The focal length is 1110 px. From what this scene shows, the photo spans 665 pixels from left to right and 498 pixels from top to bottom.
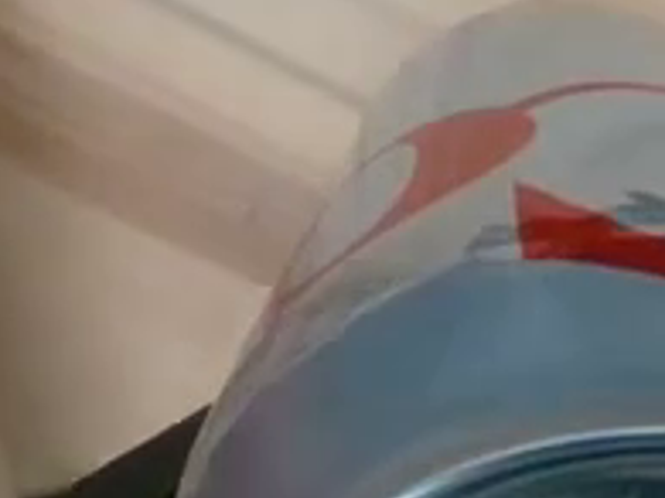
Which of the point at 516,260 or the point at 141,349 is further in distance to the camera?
the point at 141,349

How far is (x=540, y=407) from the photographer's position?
0.212 feet

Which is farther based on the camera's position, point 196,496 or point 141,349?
point 141,349

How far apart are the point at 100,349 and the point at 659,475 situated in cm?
22.8

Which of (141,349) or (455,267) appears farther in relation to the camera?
(141,349)

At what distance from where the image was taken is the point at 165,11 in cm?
25.5

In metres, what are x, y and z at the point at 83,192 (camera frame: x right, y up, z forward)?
(-0.057, 0.013, 0.269)

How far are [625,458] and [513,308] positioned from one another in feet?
0.042

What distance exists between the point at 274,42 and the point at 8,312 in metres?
0.094

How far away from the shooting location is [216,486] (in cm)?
7.7

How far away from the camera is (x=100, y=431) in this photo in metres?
0.284

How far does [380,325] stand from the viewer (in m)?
0.076

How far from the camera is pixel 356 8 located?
0.806 feet

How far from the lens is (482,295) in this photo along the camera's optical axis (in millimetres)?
73

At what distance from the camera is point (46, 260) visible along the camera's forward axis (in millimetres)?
276

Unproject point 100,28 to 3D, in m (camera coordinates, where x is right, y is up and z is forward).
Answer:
(-0.051, 0.049, 0.259)

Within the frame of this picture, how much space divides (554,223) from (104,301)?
210 mm

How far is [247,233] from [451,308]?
7.58 inches

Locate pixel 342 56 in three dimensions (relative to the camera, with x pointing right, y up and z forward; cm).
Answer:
(0.3, 4.3, 24.9)

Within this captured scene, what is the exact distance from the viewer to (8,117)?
0.269m
